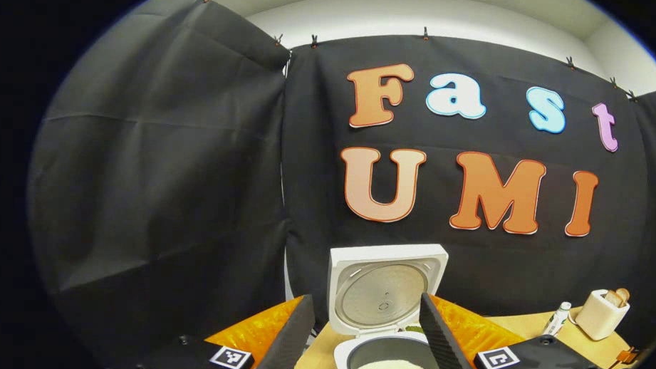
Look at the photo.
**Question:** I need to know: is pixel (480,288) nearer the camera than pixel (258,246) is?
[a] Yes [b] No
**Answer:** a

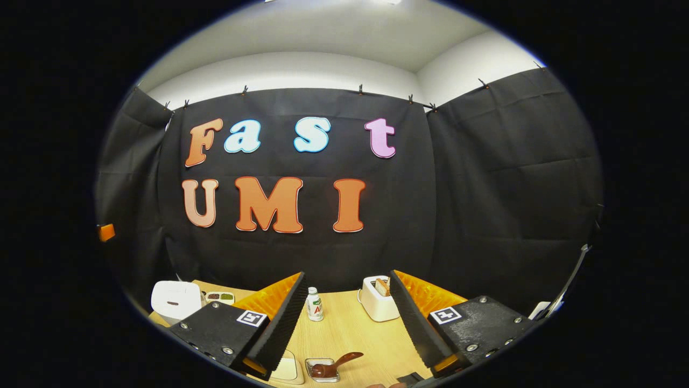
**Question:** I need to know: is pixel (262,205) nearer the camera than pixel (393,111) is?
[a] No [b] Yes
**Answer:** b

